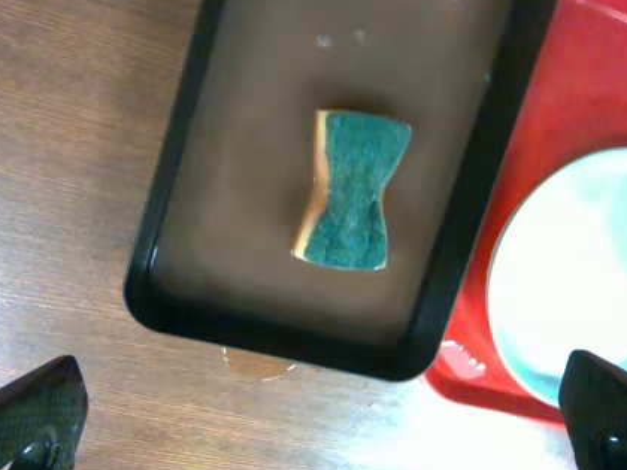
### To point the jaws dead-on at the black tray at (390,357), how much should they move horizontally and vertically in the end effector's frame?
You'd move 4.2 cm right and 16.1 cm down.

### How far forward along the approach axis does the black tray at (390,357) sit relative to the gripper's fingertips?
17.7 cm.

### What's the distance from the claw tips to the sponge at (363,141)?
Something like 19.5 cm.

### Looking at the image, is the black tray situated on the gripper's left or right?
Right for the black tray.

